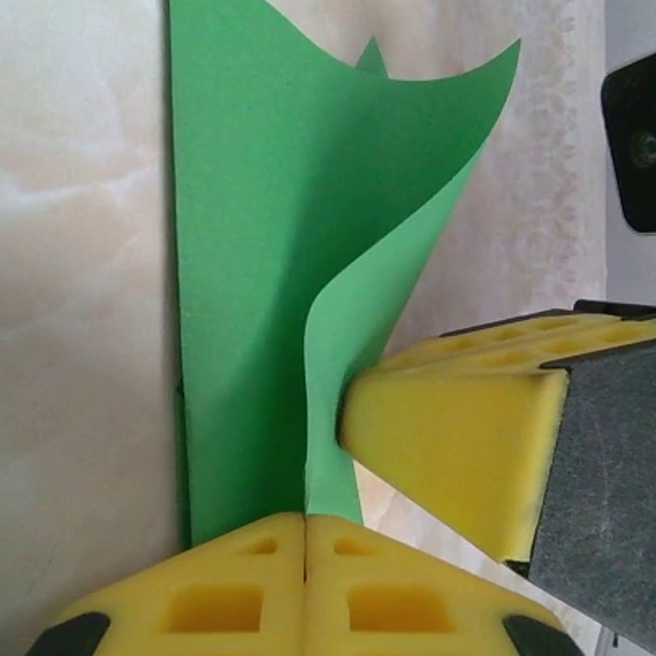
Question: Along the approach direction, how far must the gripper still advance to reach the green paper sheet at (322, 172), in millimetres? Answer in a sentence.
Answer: Counting only the direction the gripper points, the green paper sheet at (322, 172) is ahead of the jaw tips by 43 millimetres.

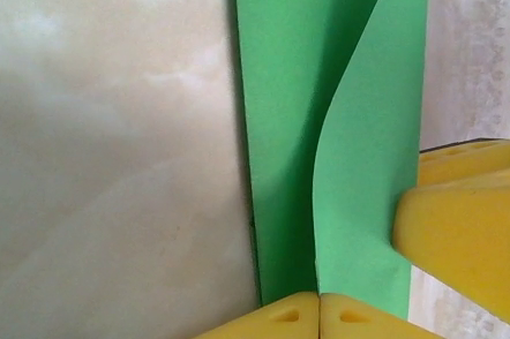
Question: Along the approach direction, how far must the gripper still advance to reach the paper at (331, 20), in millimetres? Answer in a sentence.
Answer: Counting only the direction the gripper points, the paper at (331, 20) is ahead of the jaw tips by 40 millimetres.

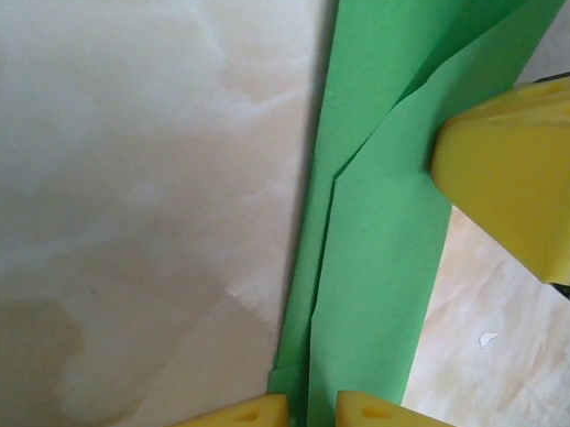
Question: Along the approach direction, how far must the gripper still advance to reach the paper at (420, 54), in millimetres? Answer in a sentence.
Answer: Counting only the direction the gripper points, the paper at (420, 54) is ahead of the jaw tips by 29 millimetres.

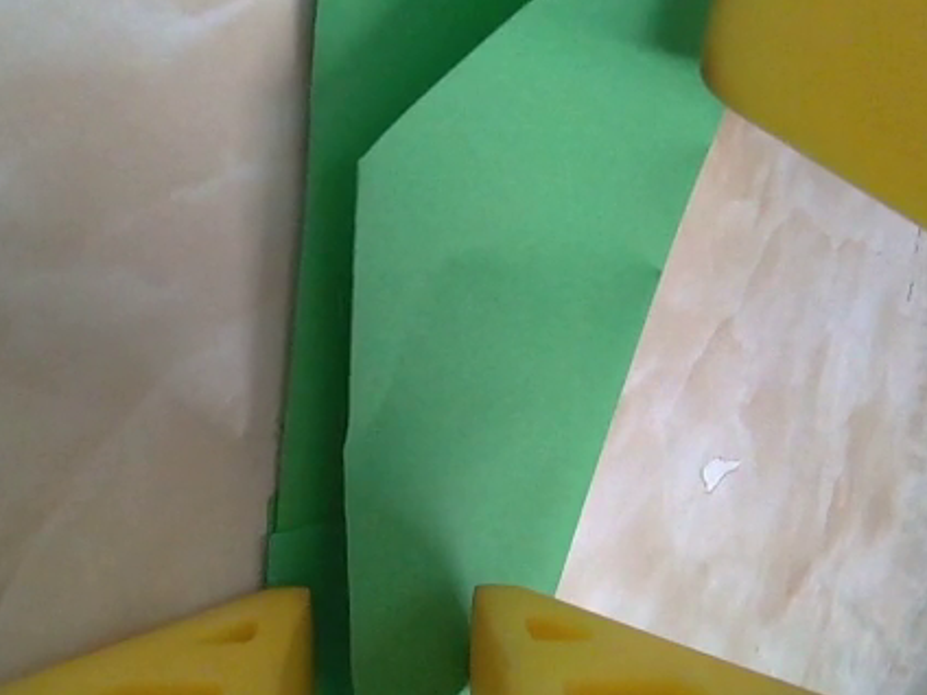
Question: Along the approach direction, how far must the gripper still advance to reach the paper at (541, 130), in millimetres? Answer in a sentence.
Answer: Counting only the direction the gripper points, the paper at (541, 130) is ahead of the jaw tips by 23 millimetres.

